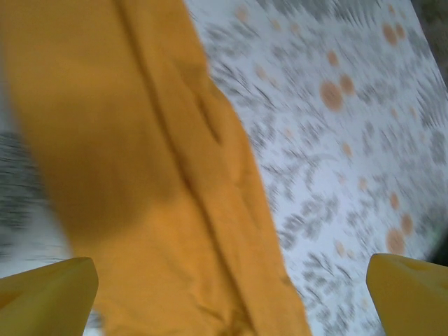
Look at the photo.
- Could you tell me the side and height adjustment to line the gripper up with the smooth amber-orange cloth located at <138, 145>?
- left: 6.2 centimetres; up: 0.4 centimetres
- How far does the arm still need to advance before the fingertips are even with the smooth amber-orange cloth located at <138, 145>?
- 10.6 centimetres
